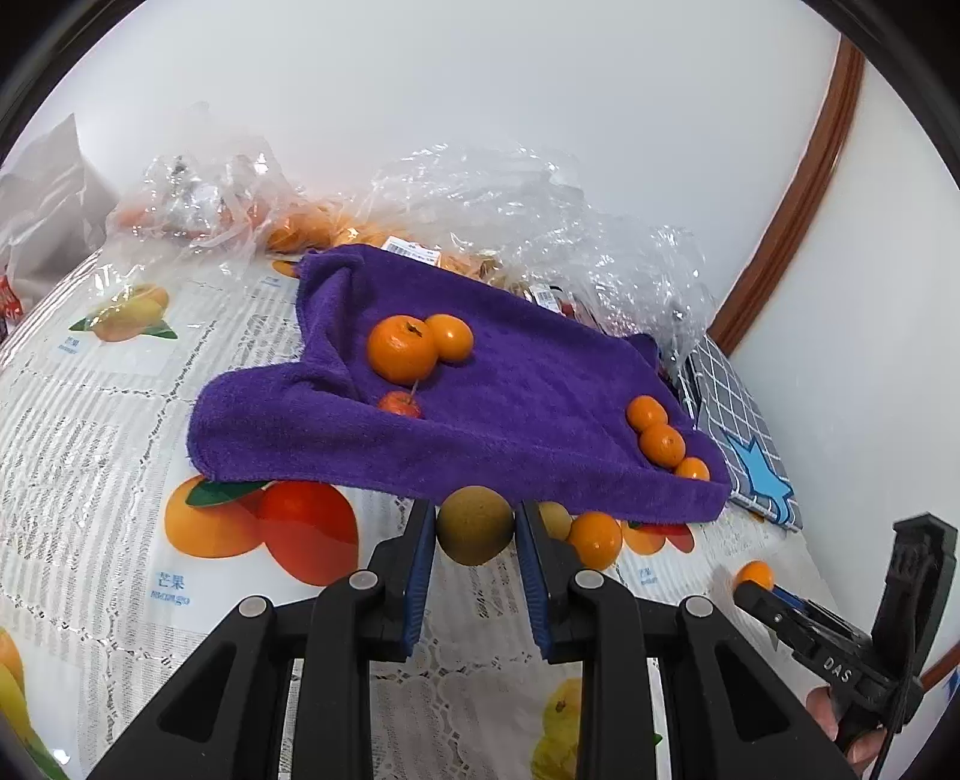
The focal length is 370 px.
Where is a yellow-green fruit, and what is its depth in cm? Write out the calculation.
Position in the image: (474, 518)
Edge pixels: (442, 549), (504, 499)
Size in pixels = sqrt((504 - 442)^2 + (549 - 499)^2) = 80 px
Physical size: about 2.6 cm
Depth = focal length * physical size / size in pixels = 370 * 2.6 / 80 = 12.0 cm
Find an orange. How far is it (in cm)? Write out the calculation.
Position in the image: (401, 348)
Edge pixels: (367, 350), (437, 350)
Size in pixels = 437 - 367 = 70 px
Physical size: about 4.1 cm
Depth = focal length * physical size / size in pixels = 370 * 4.1 / 70 = 21.7 cm
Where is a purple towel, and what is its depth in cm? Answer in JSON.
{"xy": [525, 420], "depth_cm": 25.3}
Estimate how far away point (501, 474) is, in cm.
17.4
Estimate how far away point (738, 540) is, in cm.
27.3
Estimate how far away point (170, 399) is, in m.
0.139
